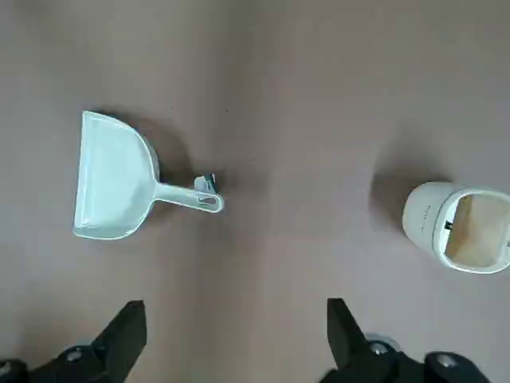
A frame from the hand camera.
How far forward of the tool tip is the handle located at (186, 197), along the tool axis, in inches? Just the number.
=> 14.1
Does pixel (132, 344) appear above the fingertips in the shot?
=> no
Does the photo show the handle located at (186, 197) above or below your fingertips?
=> above
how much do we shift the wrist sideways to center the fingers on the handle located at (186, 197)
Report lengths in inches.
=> left: 4.2
